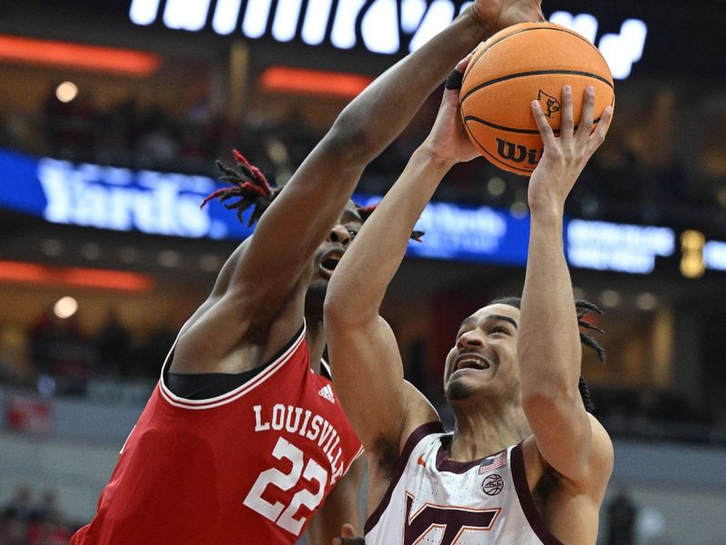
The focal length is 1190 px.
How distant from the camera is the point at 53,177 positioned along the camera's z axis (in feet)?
58.7

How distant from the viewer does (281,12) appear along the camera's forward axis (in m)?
19.0

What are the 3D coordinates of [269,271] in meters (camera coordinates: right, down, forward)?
(-0.29, 0.00, 3.71)

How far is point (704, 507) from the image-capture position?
17.2m

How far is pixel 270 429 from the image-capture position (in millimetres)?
3840

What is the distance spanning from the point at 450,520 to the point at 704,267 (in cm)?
1864

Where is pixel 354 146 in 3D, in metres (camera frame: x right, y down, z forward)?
(-0.03, -0.37, 3.54)

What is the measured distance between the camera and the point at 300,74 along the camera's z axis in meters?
24.9

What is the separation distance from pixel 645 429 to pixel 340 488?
47.8 ft

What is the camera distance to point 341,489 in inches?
182

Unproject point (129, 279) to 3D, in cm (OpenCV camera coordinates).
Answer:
(-516, 15, 2628)

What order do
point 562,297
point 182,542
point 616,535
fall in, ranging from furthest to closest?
point 616,535
point 182,542
point 562,297

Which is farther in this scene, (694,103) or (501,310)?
(694,103)

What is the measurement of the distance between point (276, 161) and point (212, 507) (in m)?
15.4

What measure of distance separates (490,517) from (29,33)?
2083 centimetres

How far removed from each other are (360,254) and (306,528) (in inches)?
52.8

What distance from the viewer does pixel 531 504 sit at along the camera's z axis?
333 cm

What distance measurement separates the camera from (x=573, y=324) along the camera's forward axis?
123 inches

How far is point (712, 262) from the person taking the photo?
21.1 meters

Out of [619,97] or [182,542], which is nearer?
[182,542]

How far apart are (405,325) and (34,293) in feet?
26.9

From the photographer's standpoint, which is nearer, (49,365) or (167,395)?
(167,395)

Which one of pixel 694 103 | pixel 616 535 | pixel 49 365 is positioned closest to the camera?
pixel 616 535
